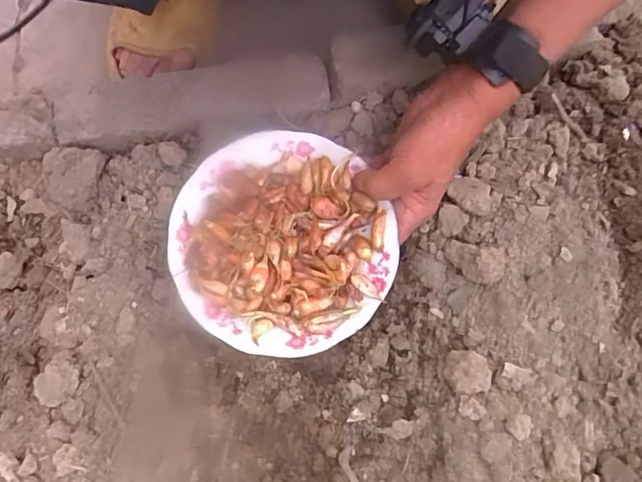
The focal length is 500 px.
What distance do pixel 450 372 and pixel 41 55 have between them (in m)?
0.499

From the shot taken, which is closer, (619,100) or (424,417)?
(424,417)

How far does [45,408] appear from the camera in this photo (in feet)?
1.179

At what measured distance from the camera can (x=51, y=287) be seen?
40.0cm

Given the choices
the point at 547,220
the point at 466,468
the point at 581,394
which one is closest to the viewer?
the point at 466,468

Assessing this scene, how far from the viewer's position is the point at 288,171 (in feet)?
1.323

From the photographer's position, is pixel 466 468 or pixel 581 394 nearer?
pixel 466 468

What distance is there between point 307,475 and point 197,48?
399 mm

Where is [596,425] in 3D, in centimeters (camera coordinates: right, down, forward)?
(19.9, 13.4, 37.6)

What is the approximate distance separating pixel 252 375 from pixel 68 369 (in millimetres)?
141

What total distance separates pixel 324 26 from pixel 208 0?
6.33 inches

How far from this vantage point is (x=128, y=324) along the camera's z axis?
1.249 ft

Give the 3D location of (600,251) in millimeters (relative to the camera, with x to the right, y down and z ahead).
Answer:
(232, 9, 431)

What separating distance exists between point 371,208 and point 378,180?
1.10 inches

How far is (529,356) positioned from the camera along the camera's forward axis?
15.14 inches

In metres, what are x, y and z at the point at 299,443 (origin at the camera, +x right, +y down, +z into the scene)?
(-0.017, 0.158, 0.388)

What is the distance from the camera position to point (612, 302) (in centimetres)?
42.0

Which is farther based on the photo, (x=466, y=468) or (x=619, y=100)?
(x=619, y=100)

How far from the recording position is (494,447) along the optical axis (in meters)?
0.348

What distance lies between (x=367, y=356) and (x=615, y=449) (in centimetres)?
18.4

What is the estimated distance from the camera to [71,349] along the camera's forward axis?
0.375 meters

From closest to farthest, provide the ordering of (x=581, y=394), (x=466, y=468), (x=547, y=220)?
(x=466, y=468) < (x=581, y=394) < (x=547, y=220)

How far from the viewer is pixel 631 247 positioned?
1.438 ft
